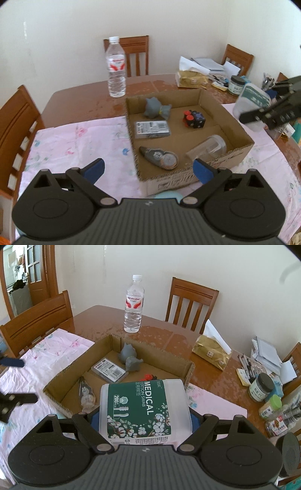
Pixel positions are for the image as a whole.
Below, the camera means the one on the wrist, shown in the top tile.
### Quick check: how far is the pink cloth near 75,143 from point 31,119? Measure in centimetres. Number only.
28.8

### Please estimate how far point 205,85 lies from the cardboard box near 188,181. Measure in centimetres. Number only.
45.2

### Now determine: the pink cloth near 75,143 or point 31,119, which is farther from the camera?
point 31,119

### What's the z-distance of point 169,24 from the camera? Measure in centimetres. Number only.
103.3

### the cardboard box near 188,181 further from lens than point 263,134
no

### how much further is point 205,85 than point 240,170 from the cam
Measure in centimetres. Number only.
27.7

